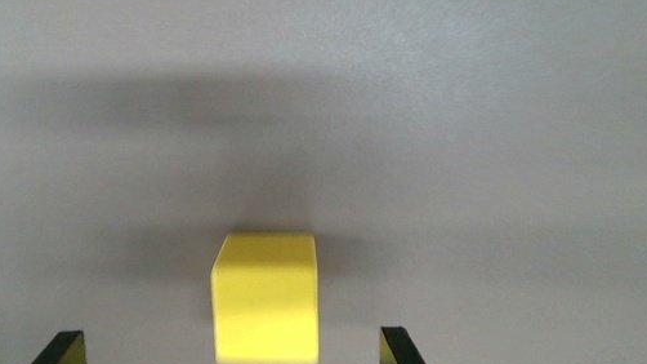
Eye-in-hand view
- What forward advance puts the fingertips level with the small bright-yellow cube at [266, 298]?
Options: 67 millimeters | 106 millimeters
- 67 millimeters
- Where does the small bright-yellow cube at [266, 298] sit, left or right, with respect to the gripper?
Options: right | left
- right
